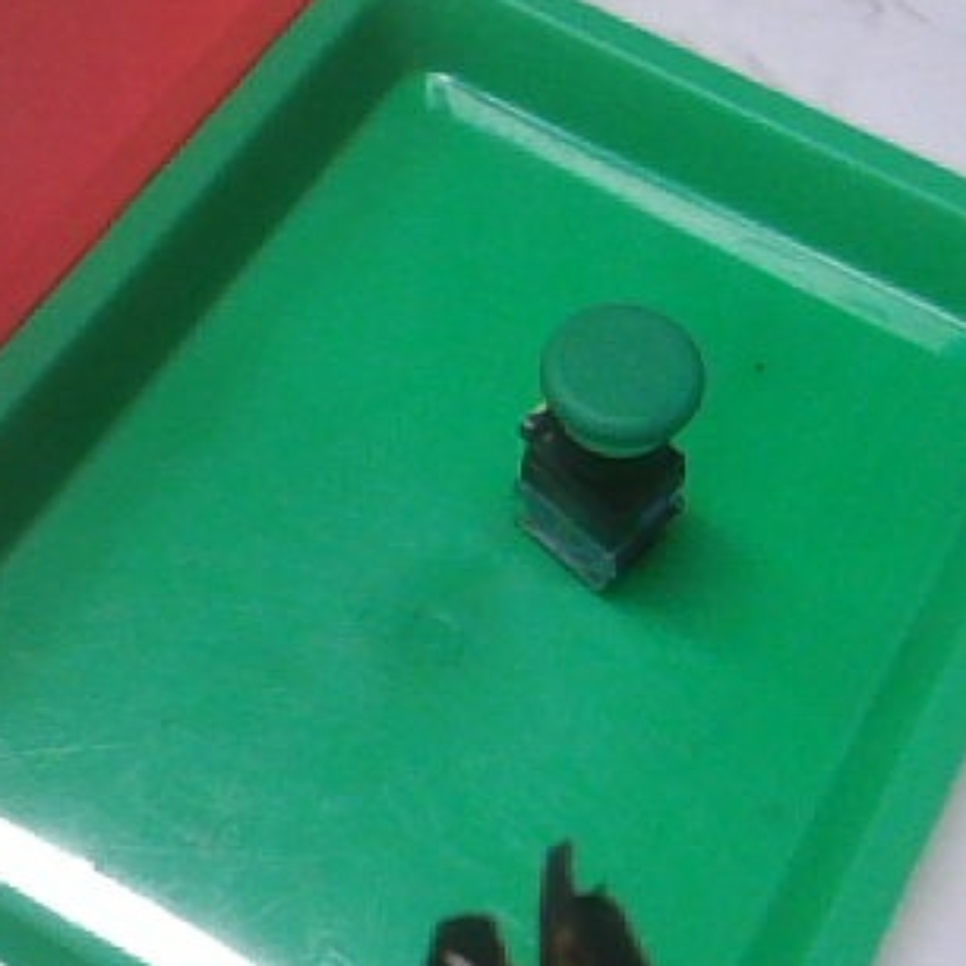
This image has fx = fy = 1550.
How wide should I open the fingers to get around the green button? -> 1.4 in.
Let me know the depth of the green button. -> 13.9 in.
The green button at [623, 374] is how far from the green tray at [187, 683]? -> 5.3 in.
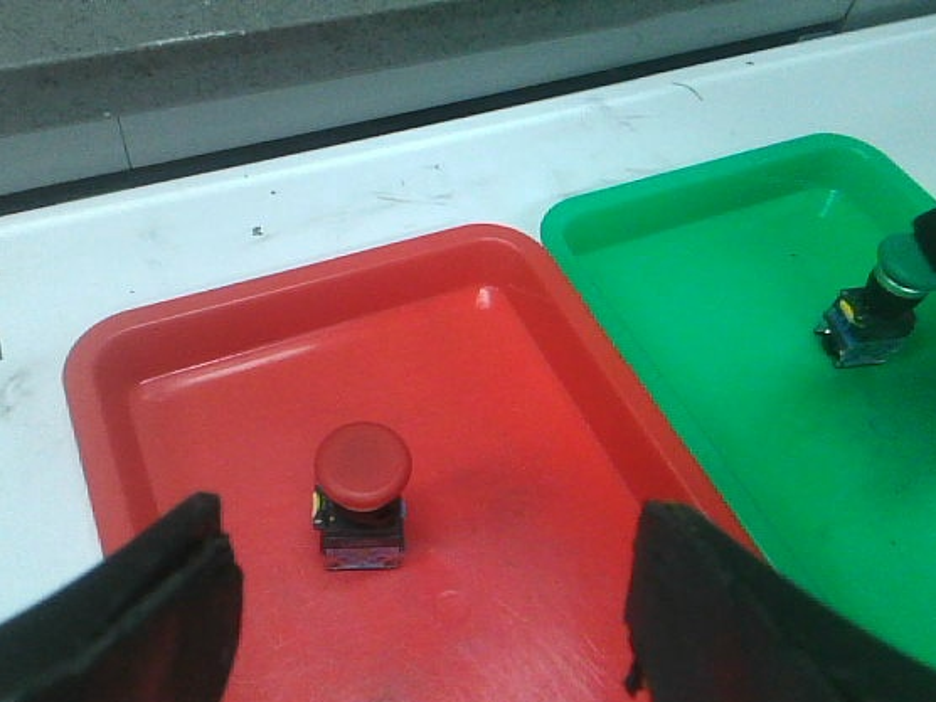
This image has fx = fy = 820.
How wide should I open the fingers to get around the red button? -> 1.4 in.
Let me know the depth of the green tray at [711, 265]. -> 20.4 in.
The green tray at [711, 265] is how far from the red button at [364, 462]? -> 11.6 in.
